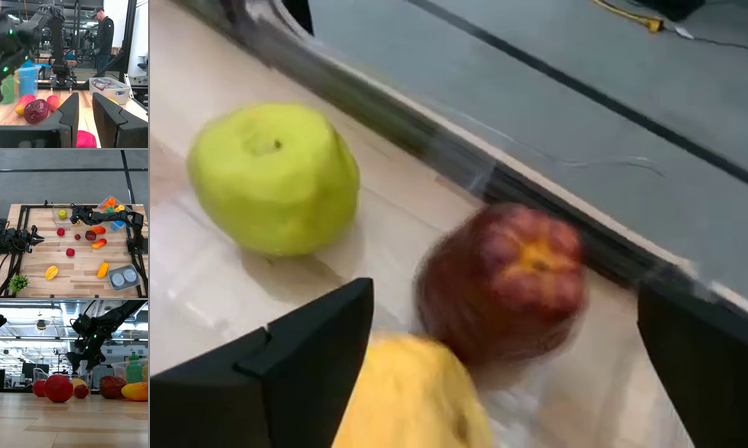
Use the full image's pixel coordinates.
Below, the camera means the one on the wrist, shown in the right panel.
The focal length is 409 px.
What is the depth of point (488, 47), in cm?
183.3
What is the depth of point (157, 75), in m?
0.28
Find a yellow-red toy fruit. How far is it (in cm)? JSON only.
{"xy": [504, 285], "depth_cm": 14.6}
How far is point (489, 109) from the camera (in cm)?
160.7
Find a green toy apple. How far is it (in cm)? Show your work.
Pixel: (274, 178)
Edge pixels: (240, 107), (312, 252)
Size in the image = √((312 − 240)² + (252 − 107)²) = 162 px
Physical size ≈ 7.4 cm
Depth = focal length × physical size ÷ size in the image = 409 × 7.4 ÷ 162 = 18.7 cm
